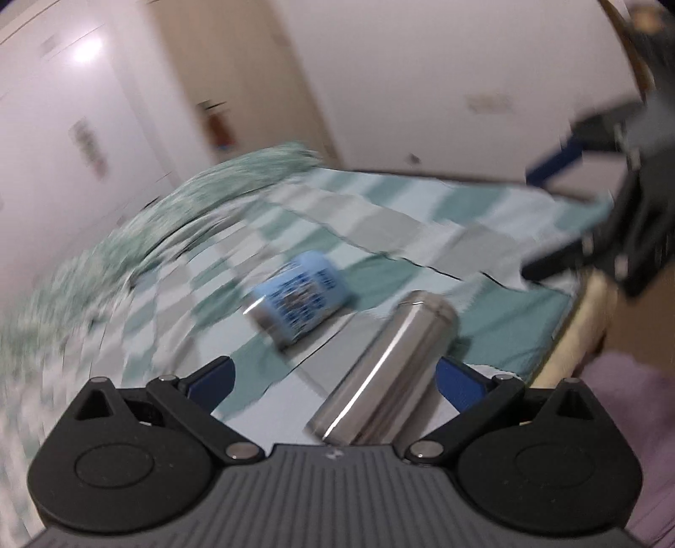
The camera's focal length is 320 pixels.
Prompt: I'm checking: the steel cup at (386, 369) further than 0.1 meters from the camera? Return a boolean.
Response: true

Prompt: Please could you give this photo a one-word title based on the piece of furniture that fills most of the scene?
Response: Bed

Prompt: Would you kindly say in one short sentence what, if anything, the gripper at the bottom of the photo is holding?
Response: The gripper is open and isn't holding anything.

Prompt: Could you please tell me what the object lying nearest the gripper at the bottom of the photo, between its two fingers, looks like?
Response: A shiny silver metal cylinder

